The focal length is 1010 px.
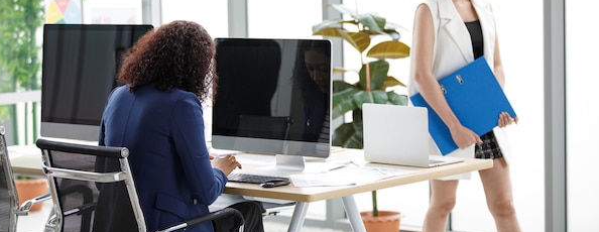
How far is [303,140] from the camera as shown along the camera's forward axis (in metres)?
3.73

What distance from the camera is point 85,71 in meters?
4.27

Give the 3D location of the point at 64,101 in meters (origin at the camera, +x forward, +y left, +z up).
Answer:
(4.33, 1.01, 0.06)

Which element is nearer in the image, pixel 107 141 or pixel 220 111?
pixel 107 141

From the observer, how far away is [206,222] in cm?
332

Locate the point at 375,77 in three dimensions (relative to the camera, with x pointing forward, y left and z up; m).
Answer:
(5.17, -0.39, 0.20)

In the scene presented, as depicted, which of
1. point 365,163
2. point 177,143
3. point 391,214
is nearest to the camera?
point 177,143

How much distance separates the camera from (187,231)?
328cm

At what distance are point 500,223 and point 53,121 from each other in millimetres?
1947

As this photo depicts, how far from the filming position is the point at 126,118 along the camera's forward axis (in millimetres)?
3256

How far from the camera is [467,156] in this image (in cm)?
402

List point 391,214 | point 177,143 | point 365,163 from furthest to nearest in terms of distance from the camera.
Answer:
point 391,214 > point 365,163 > point 177,143

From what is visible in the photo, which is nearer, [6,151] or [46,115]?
[6,151]

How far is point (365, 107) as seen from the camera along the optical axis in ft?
12.1

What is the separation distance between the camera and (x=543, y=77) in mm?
5102

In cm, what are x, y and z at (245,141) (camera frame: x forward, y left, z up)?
(389, 21, -10)

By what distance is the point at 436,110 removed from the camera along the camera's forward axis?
399 centimetres

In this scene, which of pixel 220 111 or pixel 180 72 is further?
pixel 220 111

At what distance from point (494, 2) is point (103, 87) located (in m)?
2.15

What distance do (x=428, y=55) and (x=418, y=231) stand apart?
1.83 metres

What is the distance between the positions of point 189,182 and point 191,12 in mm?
3483

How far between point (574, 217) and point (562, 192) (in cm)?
14

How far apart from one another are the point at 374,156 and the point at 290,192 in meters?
0.63
